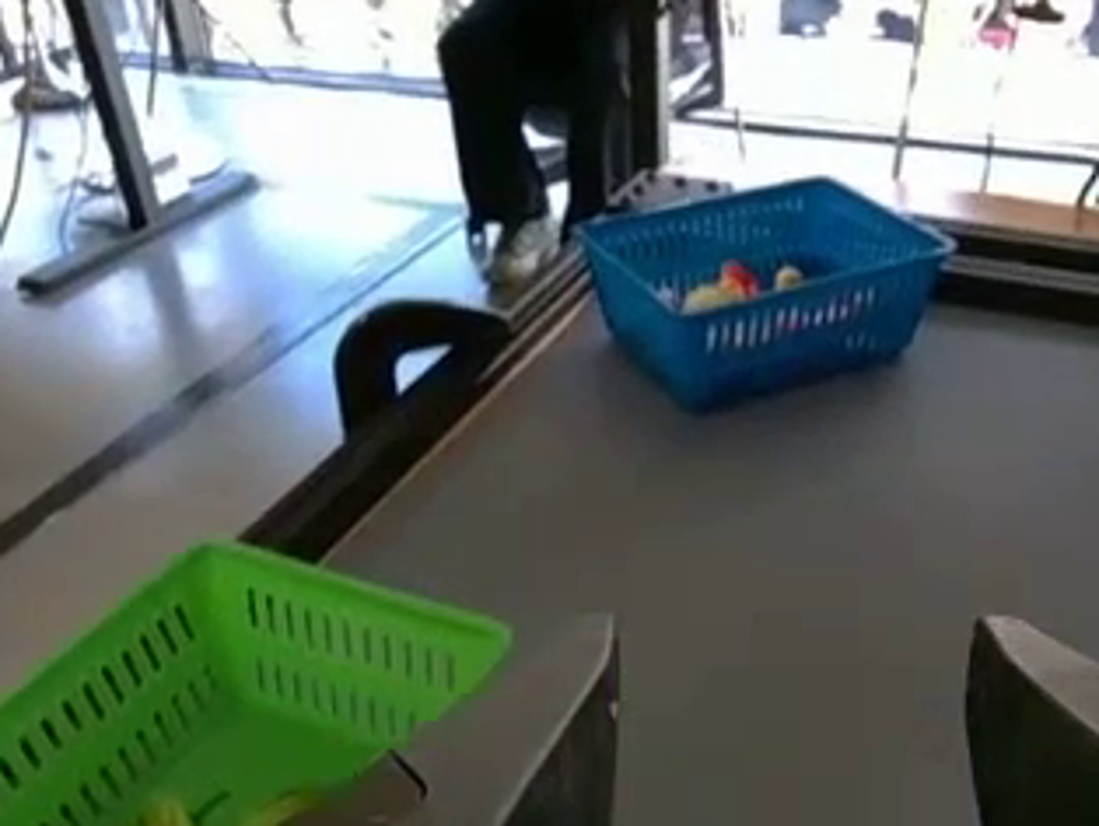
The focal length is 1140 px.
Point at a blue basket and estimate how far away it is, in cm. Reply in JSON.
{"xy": [817, 330], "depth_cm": 52.1}
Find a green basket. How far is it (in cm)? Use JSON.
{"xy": [264, 666], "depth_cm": 35.5}
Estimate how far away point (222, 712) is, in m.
0.359
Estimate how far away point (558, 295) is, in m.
0.604
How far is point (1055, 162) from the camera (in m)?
3.162
